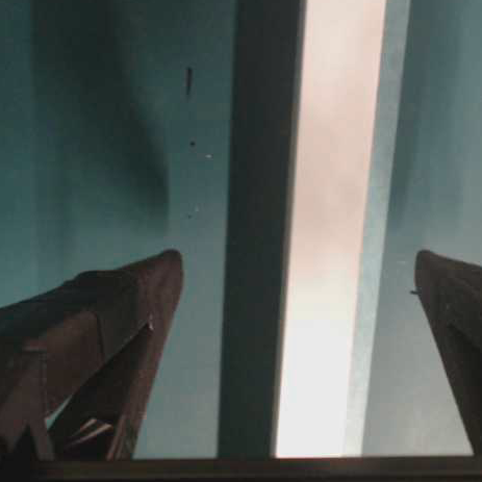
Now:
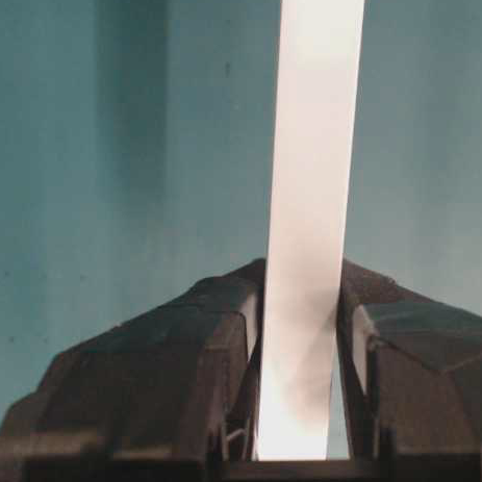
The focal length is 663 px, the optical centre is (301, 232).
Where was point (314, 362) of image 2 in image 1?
moved
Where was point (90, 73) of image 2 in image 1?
out of view
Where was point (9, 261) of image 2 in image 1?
out of view
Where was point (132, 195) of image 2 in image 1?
out of view
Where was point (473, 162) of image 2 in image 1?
out of view
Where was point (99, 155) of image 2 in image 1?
out of view
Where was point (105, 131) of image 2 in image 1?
out of view
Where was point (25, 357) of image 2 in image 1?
out of view
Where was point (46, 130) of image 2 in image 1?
out of view
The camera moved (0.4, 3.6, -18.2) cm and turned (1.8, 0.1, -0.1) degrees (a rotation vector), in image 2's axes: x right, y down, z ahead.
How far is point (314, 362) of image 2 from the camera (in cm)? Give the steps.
In image 1: it moved, so can't triangulate
Estimated depth ≈ 13.7 cm
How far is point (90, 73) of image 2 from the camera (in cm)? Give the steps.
In image 1: out of view, so can't triangulate
Estimated depth ≈ 32.2 cm
